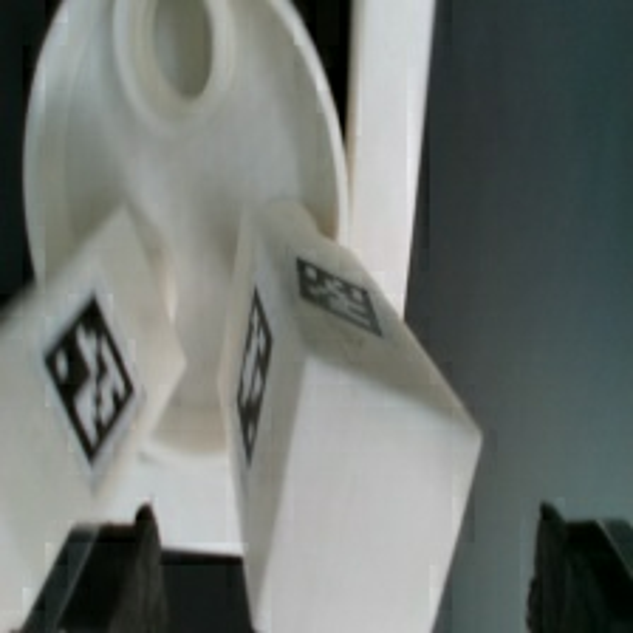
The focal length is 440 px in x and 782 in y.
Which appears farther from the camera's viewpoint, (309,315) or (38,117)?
(38,117)

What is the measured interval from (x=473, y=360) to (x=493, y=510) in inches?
1.77

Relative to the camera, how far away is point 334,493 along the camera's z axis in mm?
87

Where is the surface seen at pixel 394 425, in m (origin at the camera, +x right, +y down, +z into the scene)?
(0.014, 0.012, 0.085)

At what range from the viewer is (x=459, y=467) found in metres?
0.088

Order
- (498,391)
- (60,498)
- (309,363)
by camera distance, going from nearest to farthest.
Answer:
(309,363) → (60,498) → (498,391)

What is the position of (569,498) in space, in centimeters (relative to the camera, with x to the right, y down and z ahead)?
(11.4, 4.9, 20.7)

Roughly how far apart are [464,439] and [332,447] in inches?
1.02

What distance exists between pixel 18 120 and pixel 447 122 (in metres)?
0.157

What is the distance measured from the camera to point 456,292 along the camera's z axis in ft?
0.602

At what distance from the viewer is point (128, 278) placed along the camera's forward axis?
0.446 feet

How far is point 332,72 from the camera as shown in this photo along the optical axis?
16.2 centimetres

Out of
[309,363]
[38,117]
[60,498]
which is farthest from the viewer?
[38,117]

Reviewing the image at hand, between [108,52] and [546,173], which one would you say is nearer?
[108,52]

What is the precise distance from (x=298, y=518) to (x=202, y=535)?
3.64 inches

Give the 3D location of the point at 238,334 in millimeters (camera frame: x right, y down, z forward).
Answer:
(-24, 4, 129)

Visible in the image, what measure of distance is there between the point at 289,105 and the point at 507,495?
0.139m

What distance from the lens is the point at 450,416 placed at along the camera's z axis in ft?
0.285

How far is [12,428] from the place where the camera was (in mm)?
97

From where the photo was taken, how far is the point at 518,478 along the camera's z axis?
0.203 m

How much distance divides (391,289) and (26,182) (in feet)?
0.385

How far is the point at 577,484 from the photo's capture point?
0.673ft

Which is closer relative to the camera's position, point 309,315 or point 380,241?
point 309,315
